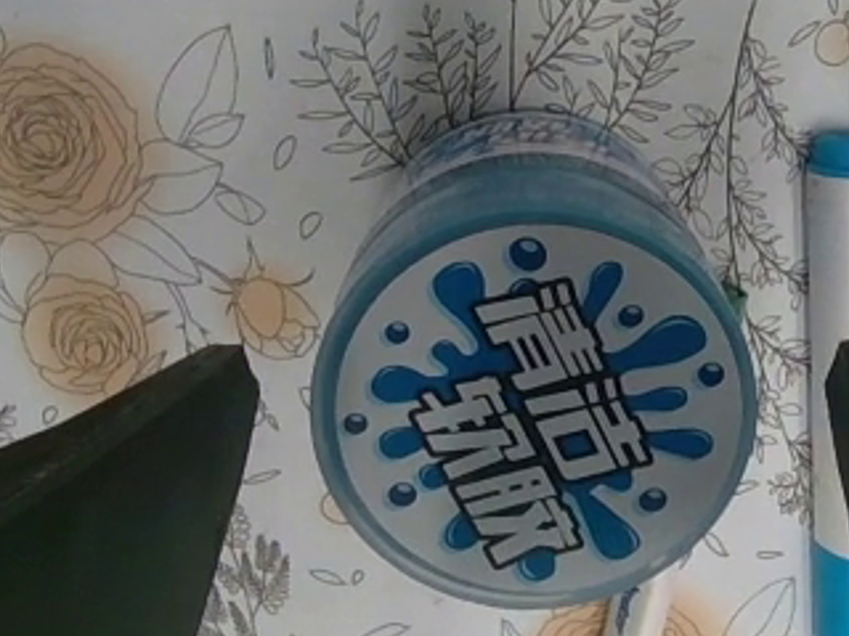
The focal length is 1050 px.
you're the gripper. is the white marker at (638,616) less than 5 centimeters from your fingertips? Return JSON.
=> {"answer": false}
whats the distance gripper tips -> the round blue-white tin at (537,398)
Report lengths in centimeters. Return JSON.
=> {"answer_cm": 0.5}
